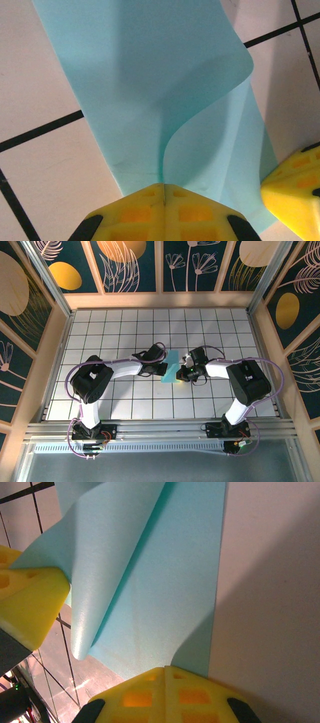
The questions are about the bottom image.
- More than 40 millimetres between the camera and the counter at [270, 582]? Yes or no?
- Yes.
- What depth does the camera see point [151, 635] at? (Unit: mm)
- It's about 94 millimetres away.
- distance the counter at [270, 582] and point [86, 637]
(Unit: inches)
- 4.2 inches or so.
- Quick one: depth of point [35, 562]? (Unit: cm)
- Roughly 9.5 centimetres from the viewpoint.
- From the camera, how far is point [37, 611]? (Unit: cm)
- Roughly 9.1 centimetres from the viewpoint.
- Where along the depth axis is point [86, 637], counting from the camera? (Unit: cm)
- Estimated at 12.4 centimetres.
